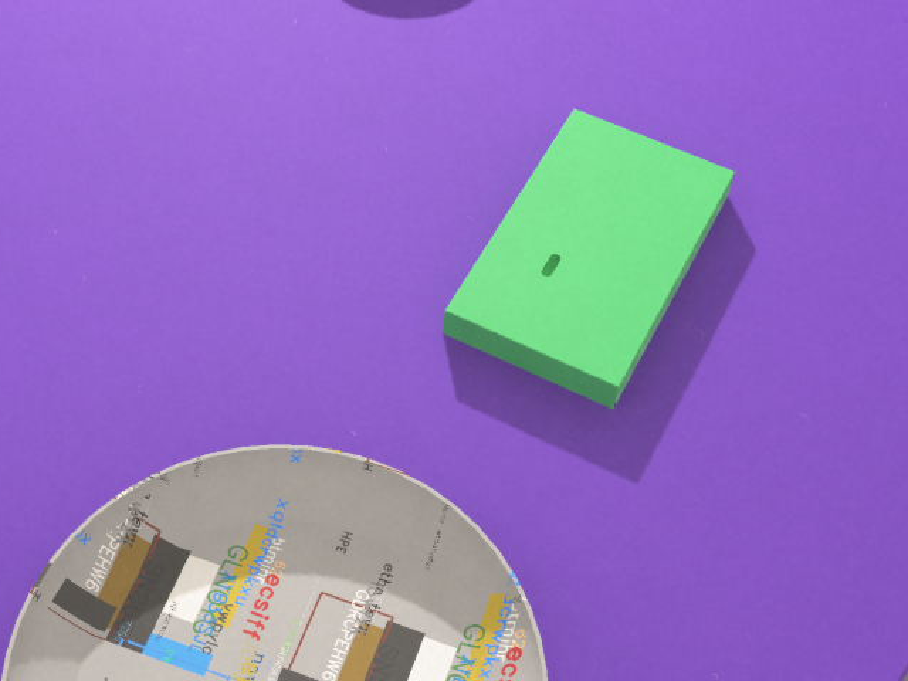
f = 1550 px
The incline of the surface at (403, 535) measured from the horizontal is 32 degrees.
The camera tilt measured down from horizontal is 55 degrees.
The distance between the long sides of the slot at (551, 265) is 0.005 m.
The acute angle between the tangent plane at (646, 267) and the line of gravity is 90 degrees.
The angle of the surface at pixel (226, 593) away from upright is 90 degrees.
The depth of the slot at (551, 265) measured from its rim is 0.004 m.
